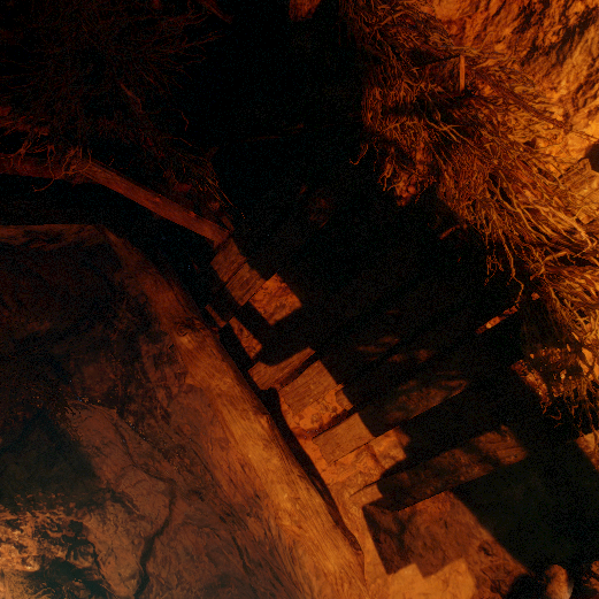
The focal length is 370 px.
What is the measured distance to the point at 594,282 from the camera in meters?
1.67

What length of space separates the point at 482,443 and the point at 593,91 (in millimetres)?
2194

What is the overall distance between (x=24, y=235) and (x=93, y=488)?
4035 millimetres

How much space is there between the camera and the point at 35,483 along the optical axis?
530 cm

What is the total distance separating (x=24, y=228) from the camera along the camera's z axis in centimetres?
327

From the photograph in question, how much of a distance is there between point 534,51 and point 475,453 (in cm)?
250

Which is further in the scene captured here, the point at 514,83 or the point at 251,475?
the point at 251,475

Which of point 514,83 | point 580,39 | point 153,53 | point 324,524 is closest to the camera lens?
point 514,83

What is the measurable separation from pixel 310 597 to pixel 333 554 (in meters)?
0.93

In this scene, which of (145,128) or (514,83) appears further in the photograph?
(145,128)

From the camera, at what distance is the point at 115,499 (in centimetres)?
556

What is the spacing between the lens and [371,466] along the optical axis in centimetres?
304

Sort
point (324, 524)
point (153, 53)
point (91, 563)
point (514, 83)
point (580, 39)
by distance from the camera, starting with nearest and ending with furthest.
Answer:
point (514, 83) → point (580, 39) → point (153, 53) → point (324, 524) → point (91, 563)

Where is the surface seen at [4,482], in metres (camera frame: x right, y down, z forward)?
(-3.92, 2.42, 5.08)

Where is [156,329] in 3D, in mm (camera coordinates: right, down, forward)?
(-1744, 359, 4572)

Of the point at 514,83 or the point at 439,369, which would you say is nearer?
the point at 514,83

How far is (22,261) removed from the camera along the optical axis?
12.7 feet

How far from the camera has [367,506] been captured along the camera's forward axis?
298 centimetres

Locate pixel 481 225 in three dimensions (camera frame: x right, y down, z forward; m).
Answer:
(1.25, -0.51, 2.49)

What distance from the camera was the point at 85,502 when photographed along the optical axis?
5.51 metres

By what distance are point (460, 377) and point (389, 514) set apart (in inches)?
50.4

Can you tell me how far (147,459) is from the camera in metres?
4.99

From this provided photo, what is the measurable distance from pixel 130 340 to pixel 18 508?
2.91 m
